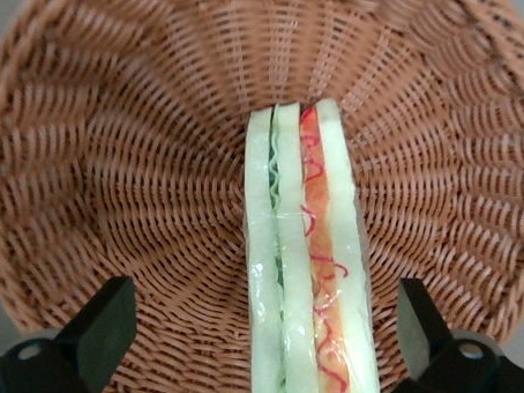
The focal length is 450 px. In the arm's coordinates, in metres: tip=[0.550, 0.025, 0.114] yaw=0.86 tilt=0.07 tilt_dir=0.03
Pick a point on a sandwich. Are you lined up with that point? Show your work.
Sandwich: pixel (306, 252)
Where the gripper would land: (271, 245)
Error right in the picture ≈ 0.015 m
Error up in the picture ≈ -0.002 m
Picture right, in the arm's axes = (cos(yaw), sin(yaw)) = (cos(0.86), sin(0.86)) = (0.652, 0.758)
Picture up, in the arm's axes = (-sin(yaw), cos(yaw)) = (-0.758, 0.652)
Move = error right · picture right + error up · picture up = 0.015 · (0.652, 0.758) + (-0.002) · (-0.758, 0.652) = (0.011, 0.010) m
Goal = tip + move = (0.550, 0.025) + (0.011, 0.010) = (0.561, 0.035) m
Length of the move = √(0.011² + 0.010²) = 0.015 m
Lined up (within 0.02 m)? 0.015 < 0.02, so yes
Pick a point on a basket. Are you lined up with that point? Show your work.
Basket: pixel (140, 147)
Where the gripper would land: (271, 245)
Error right in the picture ≈ -0.074 m
Error up in the picture ≈ 0.030 m
Picture right, in the arm's axes = (cos(yaw), sin(yaw)) = (cos(0.86), sin(0.86)) = (0.652, 0.758)
Picture up, in the arm's axes = (-sin(yaw), cos(yaw)) = (-0.758, 0.652)
Move = error right · picture right + error up · picture up = -0.074 · (0.652, 0.758) + 0.030 · (-0.758, 0.652) = (-0.071, -0.037) m
Goal = tip + move = (0.550, 0.025) + (-0.071, -0.037) = (0.479, -0.012) m
Length of the move = √((-0.071)² + (-0.037)²) = 0.080 m
Lined up (within 0.02 m)? 0.080 ≥ 0.02, so no
